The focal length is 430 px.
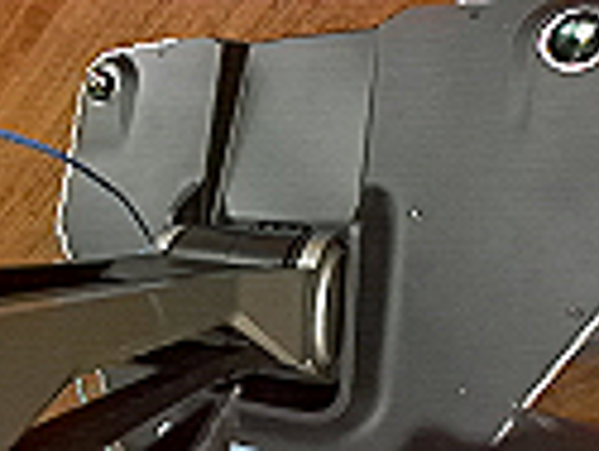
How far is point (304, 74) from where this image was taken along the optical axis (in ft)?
1.681

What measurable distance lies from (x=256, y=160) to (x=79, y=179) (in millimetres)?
251

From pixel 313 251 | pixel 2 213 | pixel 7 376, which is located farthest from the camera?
pixel 2 213

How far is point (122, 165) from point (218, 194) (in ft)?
0.456

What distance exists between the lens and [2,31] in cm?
89.9

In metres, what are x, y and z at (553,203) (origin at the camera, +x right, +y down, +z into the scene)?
(0.219, -0.019, 0.370)

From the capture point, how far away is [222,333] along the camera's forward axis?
1.057 feet

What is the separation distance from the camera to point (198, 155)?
51.1cm

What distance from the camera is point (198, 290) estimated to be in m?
0.248

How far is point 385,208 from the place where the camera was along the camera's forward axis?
0.413 metres

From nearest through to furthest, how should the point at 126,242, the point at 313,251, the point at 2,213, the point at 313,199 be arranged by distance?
the point at 313,251 < the point at 313,199 < the point at 126,242 < the point at 2,213

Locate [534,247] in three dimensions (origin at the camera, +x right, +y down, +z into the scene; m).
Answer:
(0.203, 0.019, 0.371)

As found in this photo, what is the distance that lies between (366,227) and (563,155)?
18.0 centimetres

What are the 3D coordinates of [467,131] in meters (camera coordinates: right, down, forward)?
(0.156, -0.087, 0.399)

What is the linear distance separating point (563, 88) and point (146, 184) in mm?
455

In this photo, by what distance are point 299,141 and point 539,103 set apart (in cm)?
24.5

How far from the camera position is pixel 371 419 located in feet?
1.294

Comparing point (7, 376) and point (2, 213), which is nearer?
point (7, 376)

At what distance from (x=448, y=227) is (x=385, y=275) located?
7.2cm

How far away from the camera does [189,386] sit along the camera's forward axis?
0.262 meters

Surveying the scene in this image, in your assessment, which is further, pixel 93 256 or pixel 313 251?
pixel 93 256

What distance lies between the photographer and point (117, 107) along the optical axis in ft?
1.860

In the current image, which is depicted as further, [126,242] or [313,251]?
[126,242]
